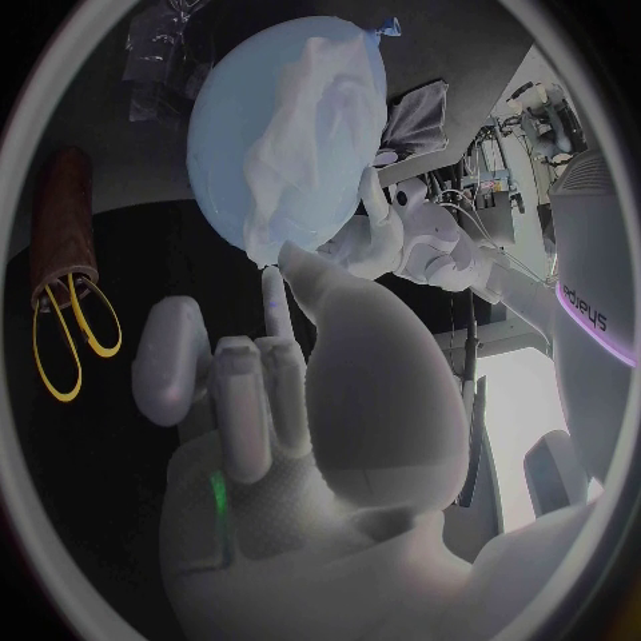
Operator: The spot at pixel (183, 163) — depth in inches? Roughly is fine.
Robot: 8 in
